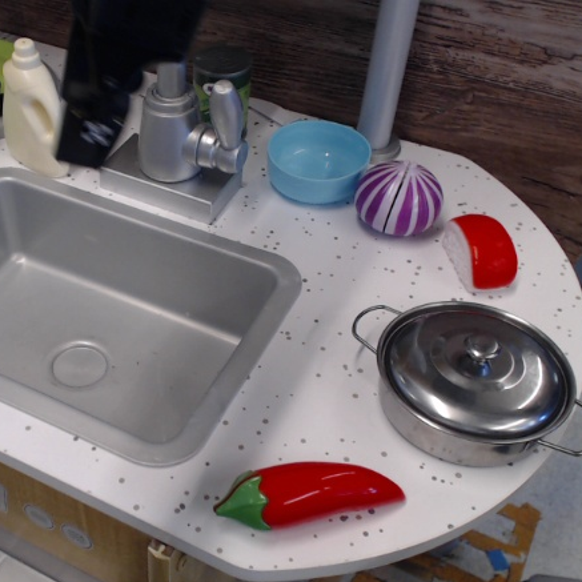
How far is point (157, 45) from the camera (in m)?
0.37
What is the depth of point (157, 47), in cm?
37.0
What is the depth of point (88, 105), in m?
0.36
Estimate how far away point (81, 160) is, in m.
0.41
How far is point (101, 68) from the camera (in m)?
0.36
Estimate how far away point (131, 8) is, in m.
0.35
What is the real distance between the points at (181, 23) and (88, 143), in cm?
7.4
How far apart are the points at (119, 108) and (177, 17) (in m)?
0.05
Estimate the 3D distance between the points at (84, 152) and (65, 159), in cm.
1.0
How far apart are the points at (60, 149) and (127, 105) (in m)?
0.04
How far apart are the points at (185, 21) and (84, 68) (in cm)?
9.0
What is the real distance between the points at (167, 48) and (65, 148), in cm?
6.7
